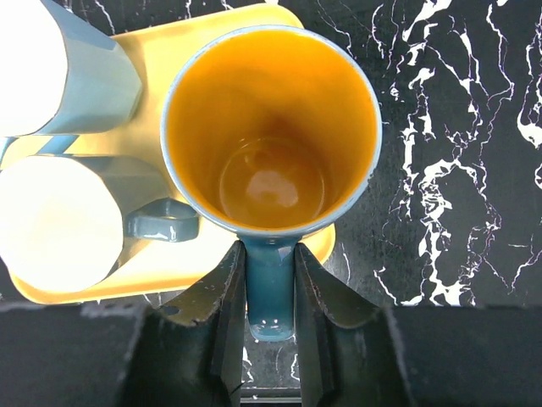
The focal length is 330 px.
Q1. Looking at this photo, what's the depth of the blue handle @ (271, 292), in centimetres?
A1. About 12.5 centimetres.

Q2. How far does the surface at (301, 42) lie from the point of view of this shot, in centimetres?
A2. About 10.9 centimetres.

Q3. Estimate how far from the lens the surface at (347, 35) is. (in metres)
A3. About 0.265 metres.

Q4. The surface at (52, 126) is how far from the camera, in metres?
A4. About 0.186 metres.

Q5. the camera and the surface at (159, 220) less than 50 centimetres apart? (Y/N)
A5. Y.

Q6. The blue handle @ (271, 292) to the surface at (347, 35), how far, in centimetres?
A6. About 22.8 centimetres.

